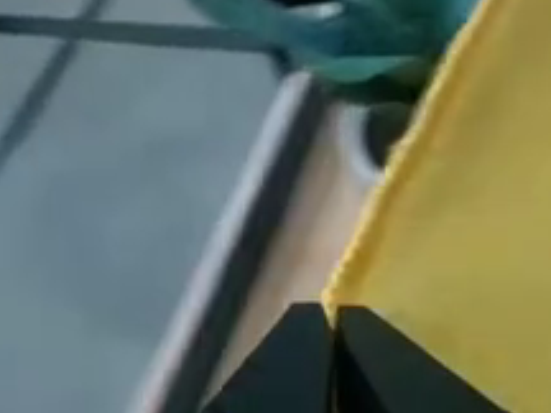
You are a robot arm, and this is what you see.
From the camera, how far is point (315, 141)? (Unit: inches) Relative to the camera, point (315, 141) sits at a depth of 22.7 inches.
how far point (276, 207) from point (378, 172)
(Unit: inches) From point (276, 207) to point (378, 172) it is 4.3 inches.
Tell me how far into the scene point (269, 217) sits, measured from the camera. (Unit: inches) In camera coordinates, point (269, 217) has a depth of 21.6 inches.
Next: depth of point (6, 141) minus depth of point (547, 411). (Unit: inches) The extra depth of point (6, 141) over point (547, 411) is 75.9 inches.
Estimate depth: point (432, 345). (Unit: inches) Point (432, 345) sits 4.6 inches from the camera.
